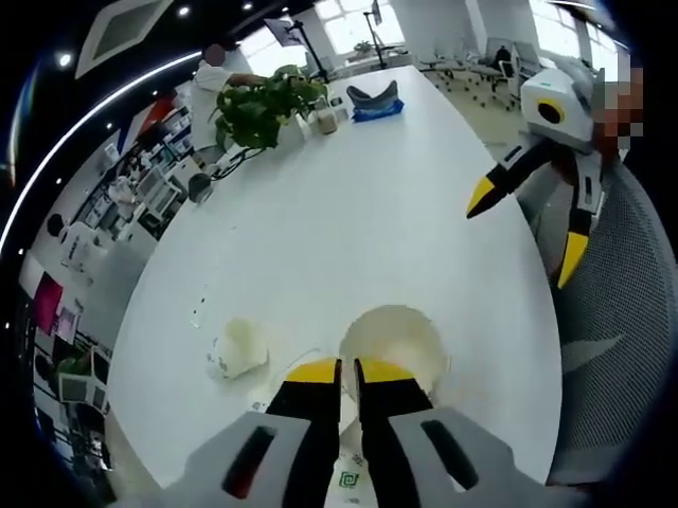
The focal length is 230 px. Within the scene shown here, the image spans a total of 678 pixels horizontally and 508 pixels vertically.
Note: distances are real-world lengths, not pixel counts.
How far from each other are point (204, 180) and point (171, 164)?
3.360 m

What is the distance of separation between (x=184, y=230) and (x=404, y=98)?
3.211 feet

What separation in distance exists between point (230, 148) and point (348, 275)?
4.097 feet

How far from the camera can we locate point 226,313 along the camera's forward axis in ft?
1.175

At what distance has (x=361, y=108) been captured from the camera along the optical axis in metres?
0.630

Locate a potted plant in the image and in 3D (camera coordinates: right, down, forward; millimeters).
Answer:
[260, 106], at (-240, -424, 506)

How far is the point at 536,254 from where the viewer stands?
23.0 cm

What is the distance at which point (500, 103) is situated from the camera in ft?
6.885

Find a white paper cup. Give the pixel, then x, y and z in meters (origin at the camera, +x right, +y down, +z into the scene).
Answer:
[394, 337], at (0.035, 0.057, 0.147)

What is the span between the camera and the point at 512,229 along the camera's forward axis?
0.266m

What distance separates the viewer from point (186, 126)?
3884 millimetres

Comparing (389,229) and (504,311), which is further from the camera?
(389,229)

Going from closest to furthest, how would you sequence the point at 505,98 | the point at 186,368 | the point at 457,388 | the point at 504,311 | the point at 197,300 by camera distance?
the point at 457,388, the point at 504,311, the point at 186,368, the point at 197,300, the point at 505,98

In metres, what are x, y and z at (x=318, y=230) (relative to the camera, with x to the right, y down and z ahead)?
(-0.047, -0.044, 0.400)

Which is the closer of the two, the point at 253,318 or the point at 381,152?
the point at 253,318

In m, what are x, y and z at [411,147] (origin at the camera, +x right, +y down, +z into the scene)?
(0.158, -0.252, 0.470)

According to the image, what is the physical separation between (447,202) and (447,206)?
0.011 m

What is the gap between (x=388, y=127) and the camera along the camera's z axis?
0.575m

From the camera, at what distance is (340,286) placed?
31.5 cm

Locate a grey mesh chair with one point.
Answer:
[625,349]
